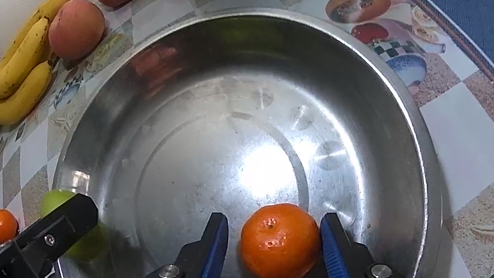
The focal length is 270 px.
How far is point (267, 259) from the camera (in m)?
0.106
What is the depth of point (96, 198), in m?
0.170
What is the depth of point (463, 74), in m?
0.144
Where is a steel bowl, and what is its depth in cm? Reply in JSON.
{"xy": [388, 92], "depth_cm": 11.9}
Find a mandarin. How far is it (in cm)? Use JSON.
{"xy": [279, 242], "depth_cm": 10.6}
